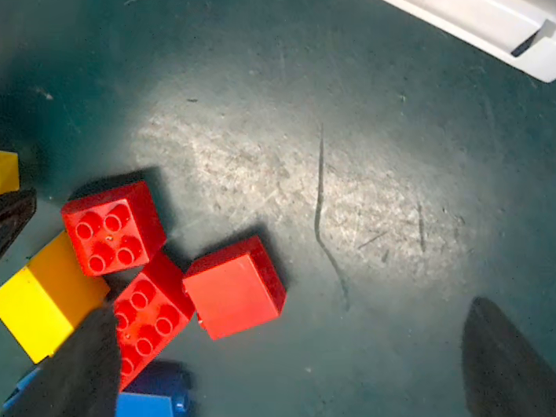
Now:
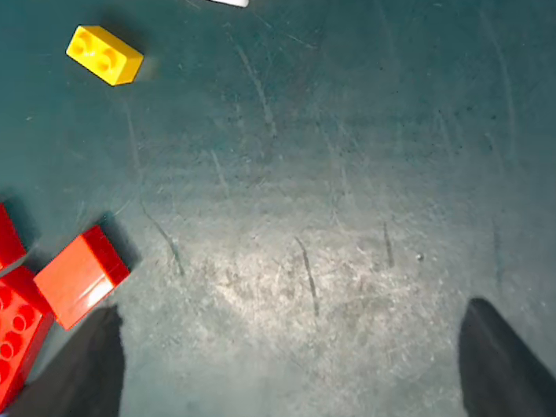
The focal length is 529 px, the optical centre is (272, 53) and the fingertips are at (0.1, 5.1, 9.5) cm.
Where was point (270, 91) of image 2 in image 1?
[512, 159]
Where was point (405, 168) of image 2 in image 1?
out of view
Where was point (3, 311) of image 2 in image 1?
[145, 307]
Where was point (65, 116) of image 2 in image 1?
[242, 109]
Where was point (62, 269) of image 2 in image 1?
[216, 278]
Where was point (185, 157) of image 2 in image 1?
[384, 194]
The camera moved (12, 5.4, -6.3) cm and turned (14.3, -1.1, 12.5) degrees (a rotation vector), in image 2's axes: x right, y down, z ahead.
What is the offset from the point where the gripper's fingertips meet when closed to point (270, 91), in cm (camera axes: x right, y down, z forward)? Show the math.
Match in image 1: (512, 159)
Lens distortion: small
Corrected for the turn = (512, 159) rotated by (-14.3, 1.1, -12.5) degrees = (576, 244)
Parallax in x = 576 − 270 = 306 px
Pixels from centre = 576 − 272 = 304 px
Depth = (focal length × move right − pixels from centre × move ahead) / parallax = (529 × 12 − 304 × (-6.3)) / 306 = (6348 − (-1915.2)) / 306 = 8263.2 / 306 = 27.0 cm
Right of the camera = (x − centre x) × depth / focal length = (270 − 272) × 27.0 / 529 = -0.1 cm
Down from the camera = (y − centre y) × depth / focal length = (91 − 53) × 27.0 / 529 = 1.9 cm
From the fingertips = (right, down, depth) − fingertips = (-0.1, 1.9, 27.0) − (0.1, 5.1, 9.5) = (-0.2, -3.2, 17.5) cm
If I closed now, would that point be between the fingertips? no
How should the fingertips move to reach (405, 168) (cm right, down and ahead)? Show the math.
Match in image 1: out of view, so can't triangulate
Depth ≈ 25.7 cm
Right of the camera ≈ 6.5 cm
Down from the camera ≈ 5.2 cm
From the fingertips = (right, down, depth) − fingertips = (6.5, 5.2, 25.7) − (0.1, 5.1, 9.5) = (6.4, 0.1, 16.2) cm
If I closed now, would that point be between the fingertips? no
